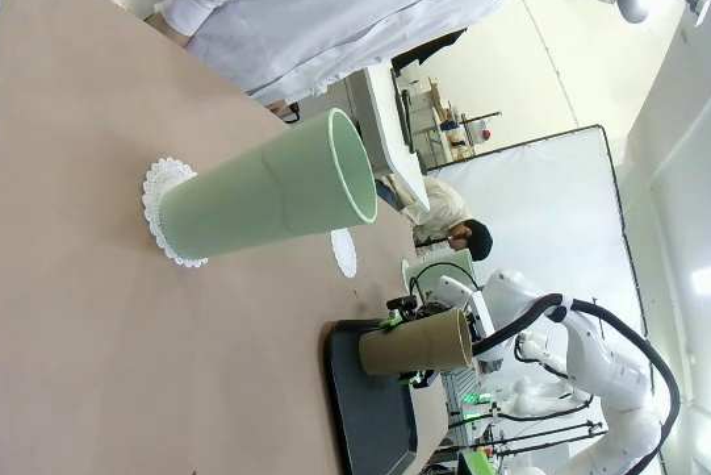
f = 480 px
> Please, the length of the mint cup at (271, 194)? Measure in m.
0.173
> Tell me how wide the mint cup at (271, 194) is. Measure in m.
0.071
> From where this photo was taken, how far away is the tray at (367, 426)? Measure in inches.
26.5
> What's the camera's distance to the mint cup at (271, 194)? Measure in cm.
31.8
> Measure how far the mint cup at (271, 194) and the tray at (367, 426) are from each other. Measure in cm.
44.6
